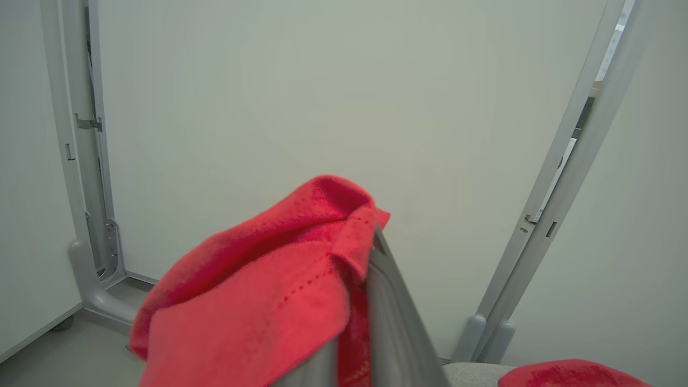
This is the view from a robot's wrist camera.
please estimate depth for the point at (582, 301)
55.8 cm.
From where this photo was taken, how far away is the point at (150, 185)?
Close to 64.1 cm.
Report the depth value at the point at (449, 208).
The point at (449, 208) sits about 54.9 cm away.
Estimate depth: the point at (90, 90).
Its depth is about 56.8 cm.
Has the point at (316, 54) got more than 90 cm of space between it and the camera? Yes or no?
No.
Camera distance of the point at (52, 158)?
Depth: 48.6 cm.
